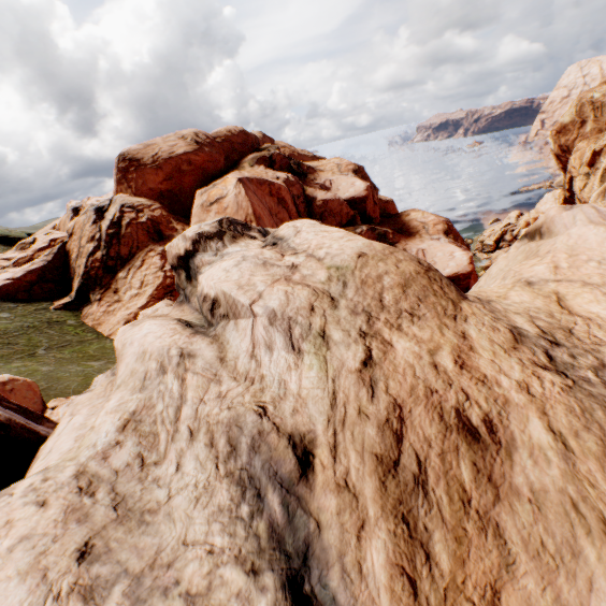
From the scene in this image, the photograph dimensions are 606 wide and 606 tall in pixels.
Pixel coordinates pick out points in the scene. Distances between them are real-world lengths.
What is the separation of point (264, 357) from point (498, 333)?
142 centimetres

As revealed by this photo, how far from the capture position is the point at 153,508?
174 centimetres

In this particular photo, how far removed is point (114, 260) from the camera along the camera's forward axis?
33921mm

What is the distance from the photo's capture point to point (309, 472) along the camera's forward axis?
1.65 m

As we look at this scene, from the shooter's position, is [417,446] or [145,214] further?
[145,214]

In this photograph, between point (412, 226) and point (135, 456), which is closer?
point (135, 456)

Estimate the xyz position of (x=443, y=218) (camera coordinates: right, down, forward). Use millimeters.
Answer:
(19206, -11693, 47606)

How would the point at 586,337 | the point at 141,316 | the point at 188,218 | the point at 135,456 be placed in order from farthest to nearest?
the point at 188,218 → the point at 141,316 → the point at 586,337 → the point at 135,456

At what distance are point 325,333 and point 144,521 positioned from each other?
134 centimetres

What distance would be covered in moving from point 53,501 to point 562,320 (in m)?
3.11

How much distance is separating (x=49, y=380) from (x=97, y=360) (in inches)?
202

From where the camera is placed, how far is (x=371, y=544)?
1.44m

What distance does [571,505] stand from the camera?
1.41 meters

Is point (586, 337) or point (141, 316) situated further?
point (141, 316)

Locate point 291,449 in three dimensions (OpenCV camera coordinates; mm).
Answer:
(-59, 726, 1726)

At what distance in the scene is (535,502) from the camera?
1.42 metres

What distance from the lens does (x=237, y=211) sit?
28332 mm

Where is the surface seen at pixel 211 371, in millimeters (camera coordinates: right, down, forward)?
(-618, 452, 2293)

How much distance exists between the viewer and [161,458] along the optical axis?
6.73 ft

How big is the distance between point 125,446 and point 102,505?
1.27 feet

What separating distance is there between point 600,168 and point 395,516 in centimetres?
3831

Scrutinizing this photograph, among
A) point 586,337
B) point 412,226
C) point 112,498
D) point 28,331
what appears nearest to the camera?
point 112,498

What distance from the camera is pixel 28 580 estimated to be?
1.28 m
